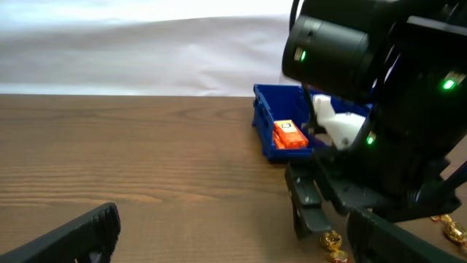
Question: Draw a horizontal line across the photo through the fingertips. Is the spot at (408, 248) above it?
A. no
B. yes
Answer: A

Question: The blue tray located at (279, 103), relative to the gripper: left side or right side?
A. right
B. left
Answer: A

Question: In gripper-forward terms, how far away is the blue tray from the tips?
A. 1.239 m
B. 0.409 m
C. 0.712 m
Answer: B

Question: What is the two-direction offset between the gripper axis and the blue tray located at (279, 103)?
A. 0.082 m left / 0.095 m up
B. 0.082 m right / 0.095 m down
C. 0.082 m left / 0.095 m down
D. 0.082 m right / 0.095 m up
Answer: B

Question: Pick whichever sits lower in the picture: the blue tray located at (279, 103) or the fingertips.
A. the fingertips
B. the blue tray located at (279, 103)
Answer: A

